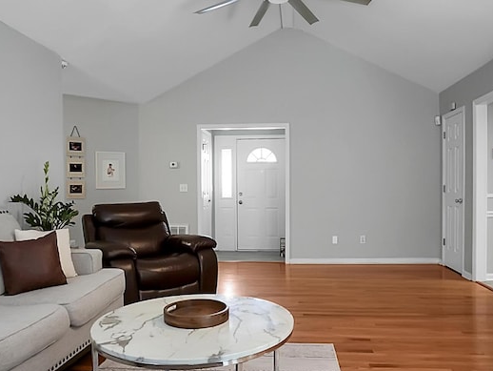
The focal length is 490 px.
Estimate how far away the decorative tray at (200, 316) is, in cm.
241.4
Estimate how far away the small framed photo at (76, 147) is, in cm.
683.4
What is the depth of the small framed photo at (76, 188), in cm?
687.9
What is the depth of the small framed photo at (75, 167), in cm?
686.3
